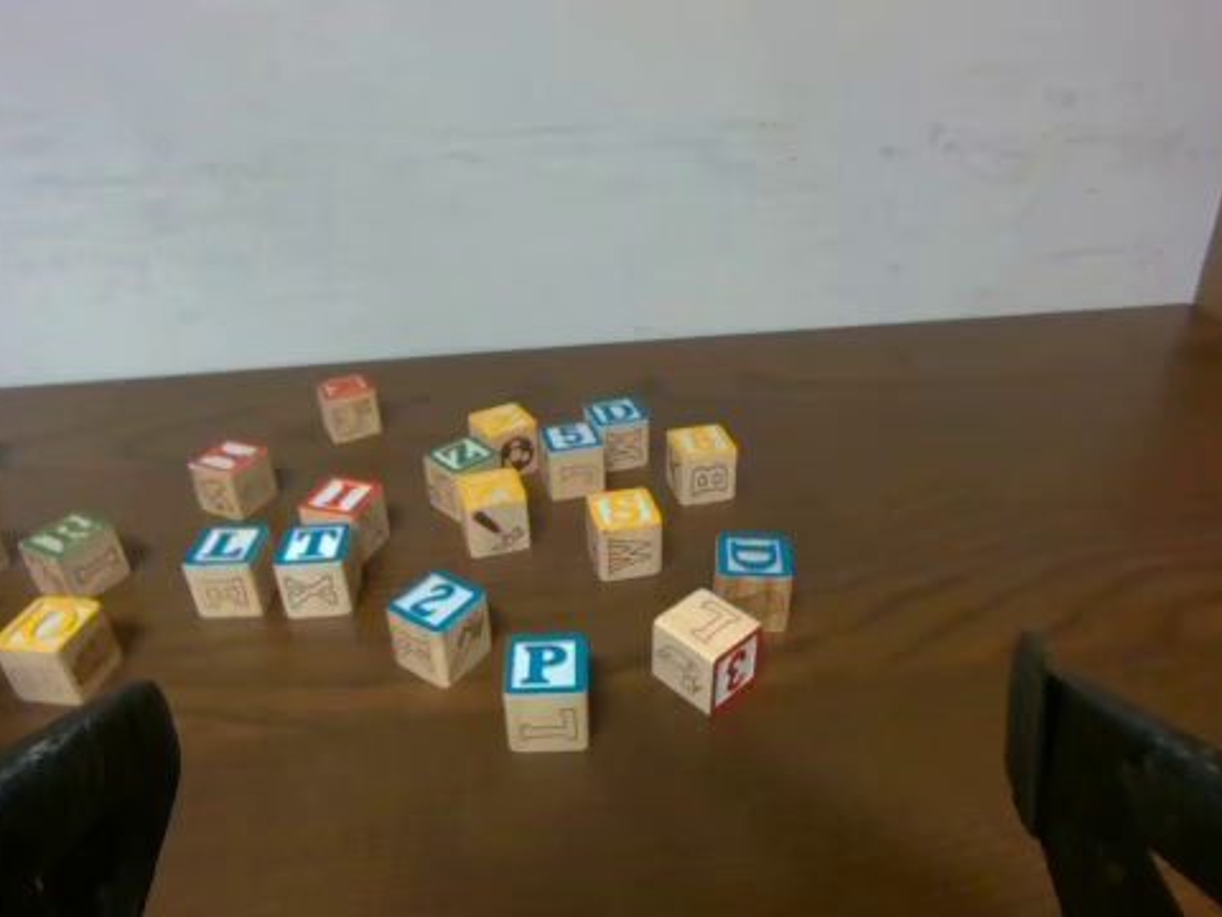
Any idea how wide the yellow-faced cube at <625, 513> is? Reply in plain English.
Answer: The real-world width of the yellow-faced cube at <625, 513> is close to 34 mm.
Not the pixel distance, the real one: how far is the pale wooden cube at <59, 653> from the yellow-faced cube at <625, 513>? Reply in plain English.
Answer: From the pale wooden cube at <59, 653> to the yellow-faced cube at <625, 513> it is 235 mm.
Where along the depth axis is the yellow-faced cube at <625, 513>, counting from the camera? Reply in plain English.
Answer: As far as I can tell, the yellow-faced cube at <625, 513> is 381 mm from the camera.
